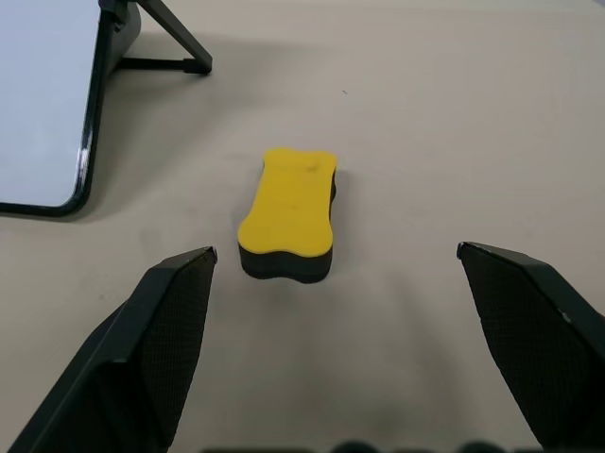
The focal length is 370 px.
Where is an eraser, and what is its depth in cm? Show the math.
Location: (288, 212)
Edges: (249, 212), (329, 218)
Apparent size = √((329 - 249)² + (218 - 212)²) = 80 px
Actual size ≈ 3.2 cm
Depth = focal length · actual size / apparent size = 370 · 3.2 / 80 = 14.8 cm
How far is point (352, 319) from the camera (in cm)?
13.9
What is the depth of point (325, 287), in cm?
14.8
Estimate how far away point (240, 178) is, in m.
0.181
